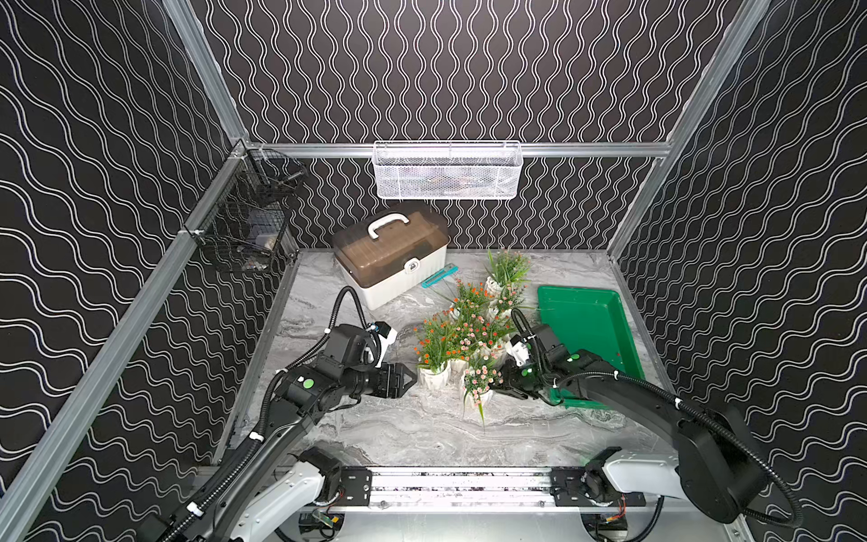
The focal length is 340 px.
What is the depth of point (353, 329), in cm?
60.5
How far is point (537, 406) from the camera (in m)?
0.877
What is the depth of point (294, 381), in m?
0.519
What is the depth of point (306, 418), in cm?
49.2
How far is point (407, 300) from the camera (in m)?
1.090
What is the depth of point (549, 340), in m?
0.689
